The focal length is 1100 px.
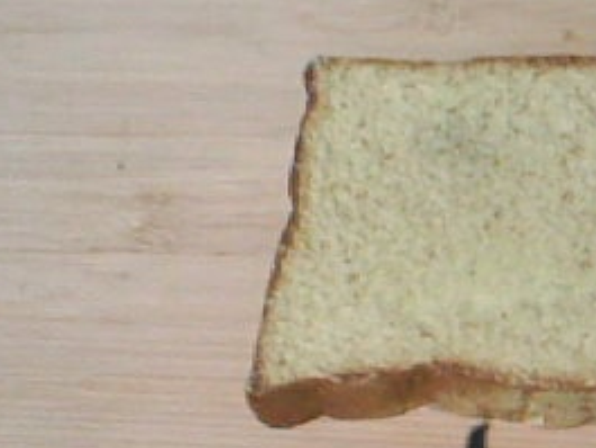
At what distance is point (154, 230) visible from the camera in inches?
13.15

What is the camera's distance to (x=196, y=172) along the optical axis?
0.345 meters

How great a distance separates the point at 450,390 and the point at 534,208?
55 mm

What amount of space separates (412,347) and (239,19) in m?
0.155

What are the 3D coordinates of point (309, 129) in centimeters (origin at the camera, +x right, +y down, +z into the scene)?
(0.3, -2.7, 32.2)

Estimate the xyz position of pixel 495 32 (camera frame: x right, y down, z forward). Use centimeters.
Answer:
(6.4, -6.2, 35.4)

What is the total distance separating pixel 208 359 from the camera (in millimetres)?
304

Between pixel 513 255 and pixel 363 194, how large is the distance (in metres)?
0.047

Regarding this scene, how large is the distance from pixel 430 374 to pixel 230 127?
0.120 meters

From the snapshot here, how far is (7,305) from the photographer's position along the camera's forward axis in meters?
0.328

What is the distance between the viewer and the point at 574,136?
0.299 m

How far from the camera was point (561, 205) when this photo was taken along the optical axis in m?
0.286

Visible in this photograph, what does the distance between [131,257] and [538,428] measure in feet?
0.424

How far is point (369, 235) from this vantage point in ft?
0.972

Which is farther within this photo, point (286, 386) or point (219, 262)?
point (219, 262)

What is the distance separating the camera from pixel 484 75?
320mm

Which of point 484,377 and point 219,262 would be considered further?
point 219,262

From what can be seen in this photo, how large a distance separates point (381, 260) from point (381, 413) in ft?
0.131

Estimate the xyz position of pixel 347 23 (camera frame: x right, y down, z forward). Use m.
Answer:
(0.017, -0.066, 0.369)

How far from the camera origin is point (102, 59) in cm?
38.1

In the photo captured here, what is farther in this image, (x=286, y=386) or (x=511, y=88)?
(x=511, y=88)
